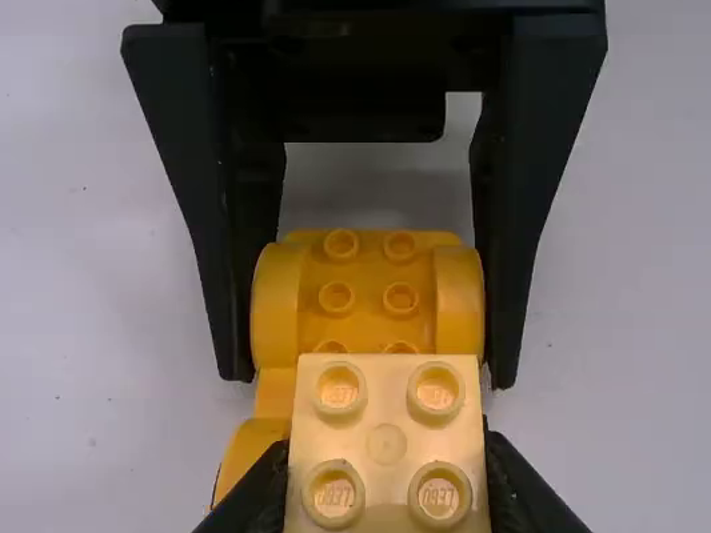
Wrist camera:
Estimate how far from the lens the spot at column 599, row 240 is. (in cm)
Approx. 16.5 cm

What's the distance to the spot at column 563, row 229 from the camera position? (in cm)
Approx. 16.8 cm

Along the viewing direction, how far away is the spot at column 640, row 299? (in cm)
Approx. 15.3 cm

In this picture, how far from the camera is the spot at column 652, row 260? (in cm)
Approx. 16.0 cm

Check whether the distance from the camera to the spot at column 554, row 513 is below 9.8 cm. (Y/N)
Y

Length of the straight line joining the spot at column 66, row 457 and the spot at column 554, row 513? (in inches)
Approx. 4.9 in

